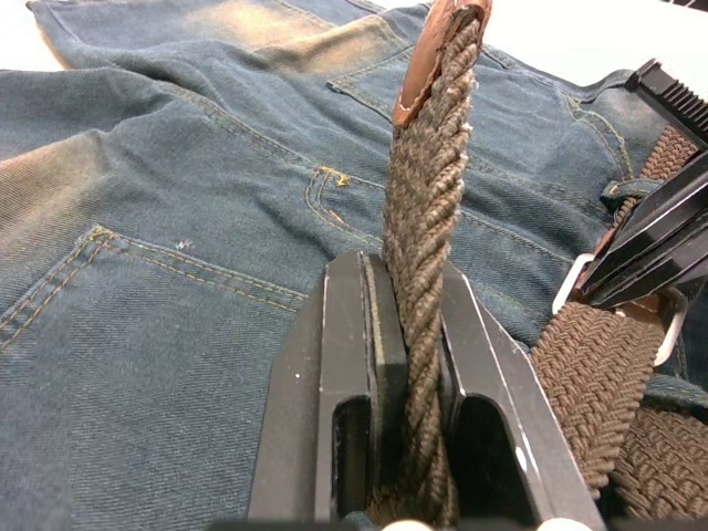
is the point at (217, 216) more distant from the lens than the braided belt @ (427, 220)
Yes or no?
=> Yes.
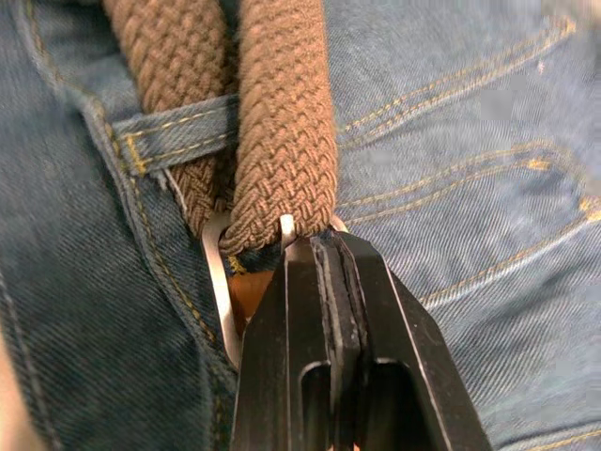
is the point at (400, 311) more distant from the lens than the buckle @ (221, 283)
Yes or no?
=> No.
